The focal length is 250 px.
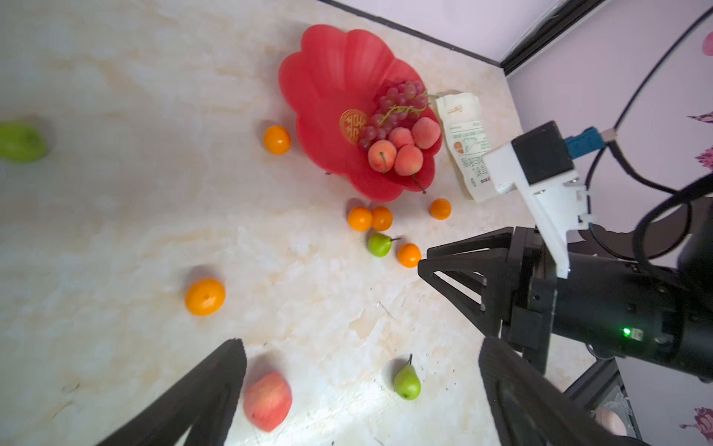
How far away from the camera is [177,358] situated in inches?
8.93

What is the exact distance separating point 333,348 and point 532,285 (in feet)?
0.737

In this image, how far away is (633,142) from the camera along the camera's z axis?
20.94 inches

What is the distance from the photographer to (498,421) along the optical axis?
3.30 inches

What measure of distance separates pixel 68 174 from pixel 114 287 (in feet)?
0.339

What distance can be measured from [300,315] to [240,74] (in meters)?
0.293

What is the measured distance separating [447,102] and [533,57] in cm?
40.9

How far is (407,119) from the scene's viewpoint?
383mm

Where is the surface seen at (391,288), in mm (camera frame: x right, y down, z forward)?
(44, 99, 350)

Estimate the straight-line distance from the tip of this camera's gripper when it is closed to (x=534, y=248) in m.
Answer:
0.156

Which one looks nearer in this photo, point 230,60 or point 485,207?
point 230,60

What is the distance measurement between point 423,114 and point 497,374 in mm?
377

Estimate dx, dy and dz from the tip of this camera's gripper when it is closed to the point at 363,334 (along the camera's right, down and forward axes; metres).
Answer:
(0.005, 0.093, 0.221)

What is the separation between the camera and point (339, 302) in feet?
1.020

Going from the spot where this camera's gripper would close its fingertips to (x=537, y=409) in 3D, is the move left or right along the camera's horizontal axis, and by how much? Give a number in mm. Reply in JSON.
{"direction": "right", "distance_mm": 48}

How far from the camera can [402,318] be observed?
0.346 meters

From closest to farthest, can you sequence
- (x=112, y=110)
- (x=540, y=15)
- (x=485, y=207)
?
1. (x=112, y=110)
2. (x=485, y=207)
3. (x=540, y=15)

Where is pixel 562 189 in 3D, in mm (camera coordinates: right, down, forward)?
(134, -14, 165)

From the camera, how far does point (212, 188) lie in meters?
0.274

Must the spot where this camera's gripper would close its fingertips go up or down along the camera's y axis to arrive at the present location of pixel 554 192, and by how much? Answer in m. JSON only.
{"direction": "up", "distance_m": 0.063}

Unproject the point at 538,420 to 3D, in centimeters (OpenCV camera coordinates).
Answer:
(4.7, 5.1, 6.6)

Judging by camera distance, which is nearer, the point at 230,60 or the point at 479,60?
the point at 230,60

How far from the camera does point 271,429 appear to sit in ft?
0.730

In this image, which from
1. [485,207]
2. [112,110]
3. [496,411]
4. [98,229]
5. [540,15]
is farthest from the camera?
[540,15]

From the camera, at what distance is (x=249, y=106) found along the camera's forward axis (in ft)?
1.042

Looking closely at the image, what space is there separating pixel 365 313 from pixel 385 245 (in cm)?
8.6
